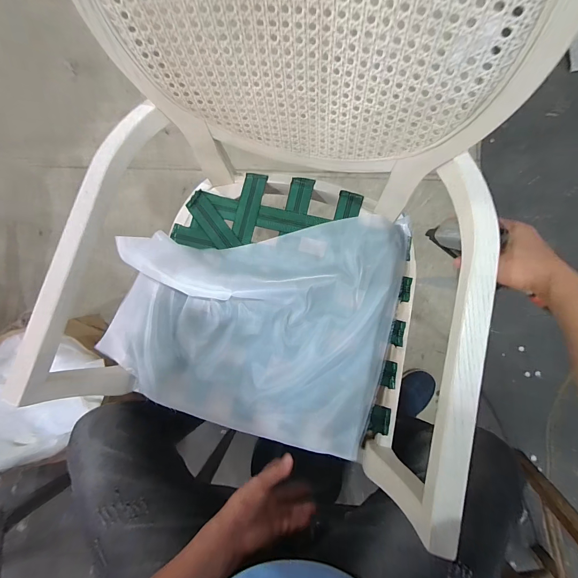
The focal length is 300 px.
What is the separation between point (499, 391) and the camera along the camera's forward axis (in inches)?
36.53

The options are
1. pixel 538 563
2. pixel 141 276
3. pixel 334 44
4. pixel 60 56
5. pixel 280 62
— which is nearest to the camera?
pixel 334 44

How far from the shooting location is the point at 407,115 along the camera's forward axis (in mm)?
341

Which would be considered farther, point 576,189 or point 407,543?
point 576,189

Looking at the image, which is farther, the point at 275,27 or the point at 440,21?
the point at 275,27

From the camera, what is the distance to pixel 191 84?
1.238ft

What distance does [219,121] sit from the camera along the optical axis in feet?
1.433

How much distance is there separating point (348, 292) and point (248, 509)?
0.370 m

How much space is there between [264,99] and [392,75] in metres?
0.161

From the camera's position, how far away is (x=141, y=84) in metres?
0.381

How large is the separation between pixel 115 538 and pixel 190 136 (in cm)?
59.2

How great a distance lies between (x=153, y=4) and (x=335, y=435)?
61.5cm

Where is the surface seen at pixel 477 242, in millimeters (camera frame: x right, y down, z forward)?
(219, -54, 349)

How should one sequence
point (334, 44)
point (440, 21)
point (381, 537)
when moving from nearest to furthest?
point (440, 21)
point (334, 44)
point (381, 537)

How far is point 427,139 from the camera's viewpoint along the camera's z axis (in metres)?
0.356

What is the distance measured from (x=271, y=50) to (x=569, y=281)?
44.0 centimetres

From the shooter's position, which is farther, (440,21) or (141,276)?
(141,276)

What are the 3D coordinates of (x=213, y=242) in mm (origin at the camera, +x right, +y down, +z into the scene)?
(-147, -91, 581)

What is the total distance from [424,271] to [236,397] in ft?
2.323

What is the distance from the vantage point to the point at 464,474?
32.1 centimetres

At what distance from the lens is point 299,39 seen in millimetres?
308

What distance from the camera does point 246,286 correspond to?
491 millimetres

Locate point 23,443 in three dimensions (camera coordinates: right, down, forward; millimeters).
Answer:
(-718, 417, 798)
